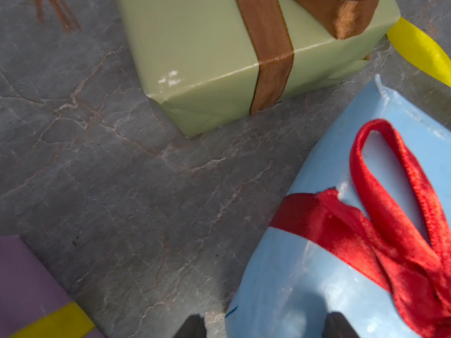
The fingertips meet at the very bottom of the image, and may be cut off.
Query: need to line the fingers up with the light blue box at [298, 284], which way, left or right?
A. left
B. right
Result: B
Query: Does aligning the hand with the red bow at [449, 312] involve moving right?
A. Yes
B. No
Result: A
